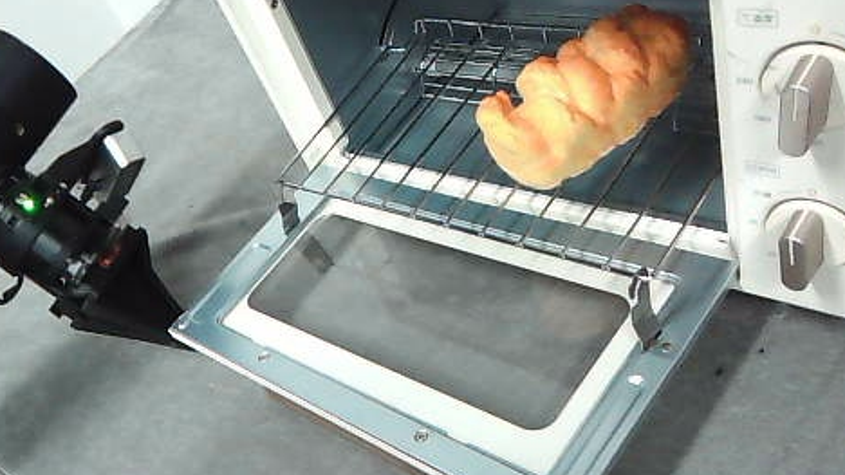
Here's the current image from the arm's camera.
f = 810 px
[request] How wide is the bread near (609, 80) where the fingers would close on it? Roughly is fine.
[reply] Somewhere near 55mm.
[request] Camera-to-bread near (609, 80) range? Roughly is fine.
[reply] Maybe 388mm.
